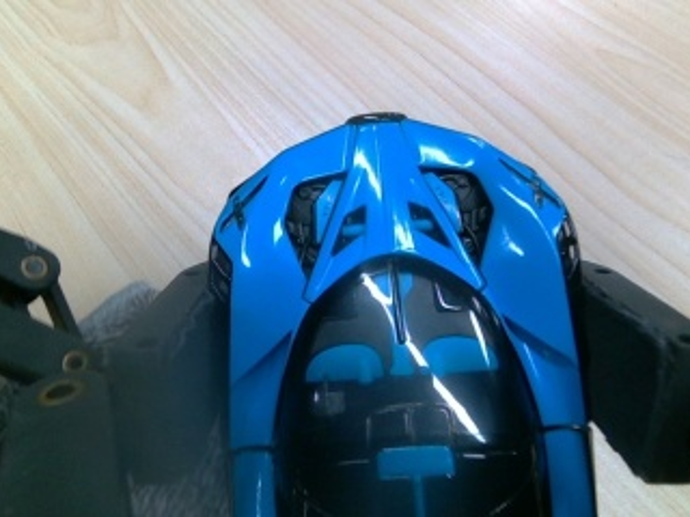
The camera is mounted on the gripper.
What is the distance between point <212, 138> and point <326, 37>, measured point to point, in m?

That's roughly 0.078 meters.

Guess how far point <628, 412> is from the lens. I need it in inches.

The depth is 2.8 inches.

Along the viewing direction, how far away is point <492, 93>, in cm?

Close to 21.5 centimeters.

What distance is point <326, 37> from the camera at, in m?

Its depth is about 0.235 meters.

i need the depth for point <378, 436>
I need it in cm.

It's about 6.5 centimeters away.

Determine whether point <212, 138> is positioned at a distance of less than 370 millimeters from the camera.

Yes.

